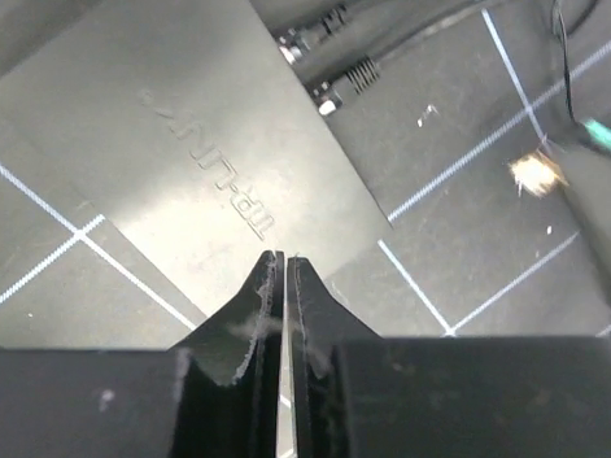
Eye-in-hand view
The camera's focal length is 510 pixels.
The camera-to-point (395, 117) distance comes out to 25.4 cm.
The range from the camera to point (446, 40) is 24.3 cm.
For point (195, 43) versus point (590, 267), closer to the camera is point (195, 43).
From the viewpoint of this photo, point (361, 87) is 22.7 cm away.
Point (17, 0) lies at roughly 18.6 cm from the camera.
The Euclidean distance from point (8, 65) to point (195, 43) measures 7.7 cm.
